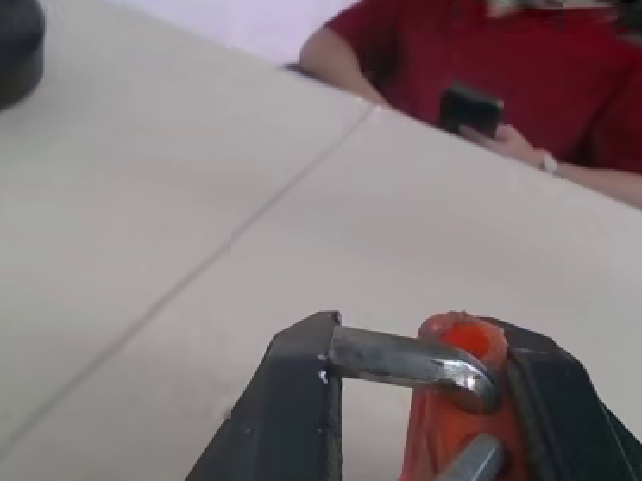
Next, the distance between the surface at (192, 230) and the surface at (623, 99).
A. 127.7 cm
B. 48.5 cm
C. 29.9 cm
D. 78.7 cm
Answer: D
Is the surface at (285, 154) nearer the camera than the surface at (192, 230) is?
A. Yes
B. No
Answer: B
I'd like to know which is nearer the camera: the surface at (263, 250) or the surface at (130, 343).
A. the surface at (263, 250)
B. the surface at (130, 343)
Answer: B
